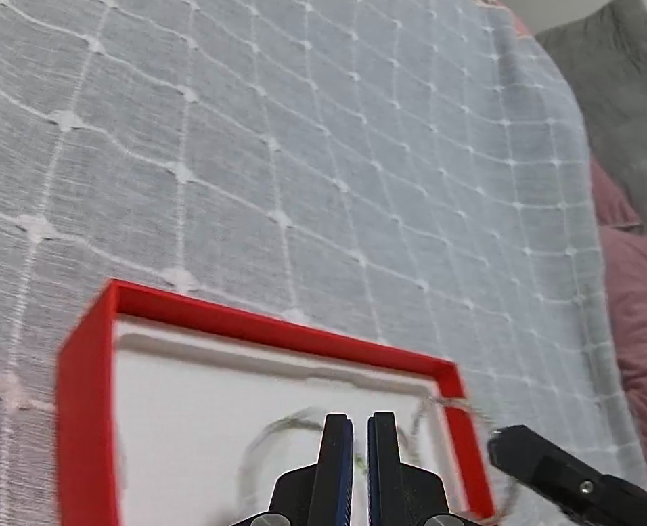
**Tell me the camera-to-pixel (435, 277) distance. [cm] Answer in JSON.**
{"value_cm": 42.9}

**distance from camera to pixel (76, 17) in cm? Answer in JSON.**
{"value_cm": 26.5}

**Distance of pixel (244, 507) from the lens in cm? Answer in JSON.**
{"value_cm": 14.7}

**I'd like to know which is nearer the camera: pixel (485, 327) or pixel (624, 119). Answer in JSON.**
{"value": "pixel (485, 327)"}

